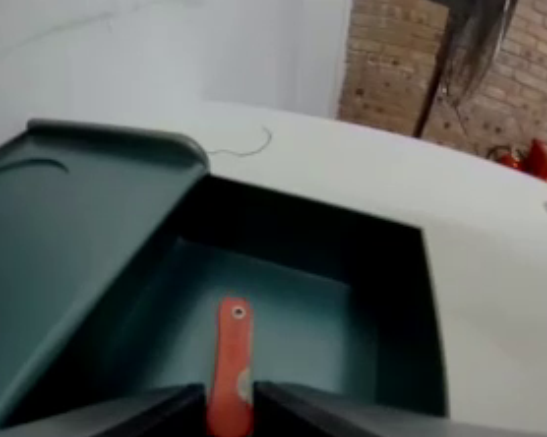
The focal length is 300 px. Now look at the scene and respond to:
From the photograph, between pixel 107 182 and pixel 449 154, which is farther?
pixel 449 154

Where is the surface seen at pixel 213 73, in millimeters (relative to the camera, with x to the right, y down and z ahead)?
(-89, -232, 446)

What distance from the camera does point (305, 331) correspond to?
5.91 inches

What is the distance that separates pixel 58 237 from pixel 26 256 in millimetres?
15

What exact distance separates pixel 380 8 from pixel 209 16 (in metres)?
1.169

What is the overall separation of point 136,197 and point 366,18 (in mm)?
1499

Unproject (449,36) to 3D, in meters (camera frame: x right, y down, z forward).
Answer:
(0.790, -0.795, 1.156)

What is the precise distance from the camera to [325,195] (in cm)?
26.7

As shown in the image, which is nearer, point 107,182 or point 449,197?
point 107,182

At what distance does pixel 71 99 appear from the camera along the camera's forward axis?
195 millimetres

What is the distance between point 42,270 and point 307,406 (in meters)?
0.102

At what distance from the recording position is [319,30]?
1.155 meters

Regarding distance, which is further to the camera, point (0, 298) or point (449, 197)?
point (449, 197)

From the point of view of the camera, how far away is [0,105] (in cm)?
13.6

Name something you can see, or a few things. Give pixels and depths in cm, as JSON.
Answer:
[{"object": "open box", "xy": [325, 302], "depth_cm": 16.5}]

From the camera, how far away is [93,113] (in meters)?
0.222

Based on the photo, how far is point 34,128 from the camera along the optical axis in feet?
0.514

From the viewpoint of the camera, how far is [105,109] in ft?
0.772
